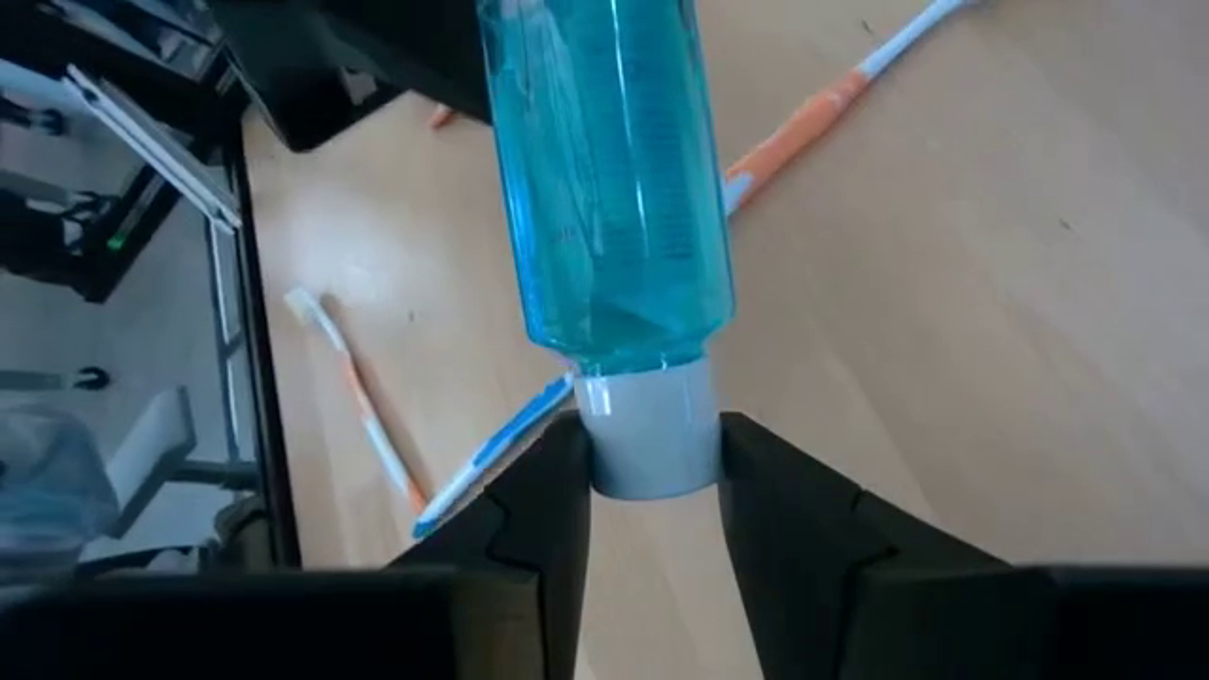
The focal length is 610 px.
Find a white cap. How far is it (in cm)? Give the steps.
Location: (648, 412)
Edges: (594, 442), (719, 422)
Span in the image = √((719 - 594)² + (442 - 422)²) = 127 px
Physical span ≈ 2.0 cm
Distance = focal length × physical span / span in the image = 610 × 2.0 / 127 = 9.6 cm
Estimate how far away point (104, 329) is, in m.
3.031
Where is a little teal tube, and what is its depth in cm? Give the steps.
Location: (594, 59)
Edges: (515, 257), (724, 226)
Span in the image = √((724 - 515)² + (257 - 226)²) = 211 px
Physical span ≈ 3.2 cm
Distance = focal length × physical span / span in the image = 610 × 3.2 / 211 = 9.3 cm
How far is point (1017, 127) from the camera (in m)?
0.183
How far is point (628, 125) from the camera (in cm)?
8.7
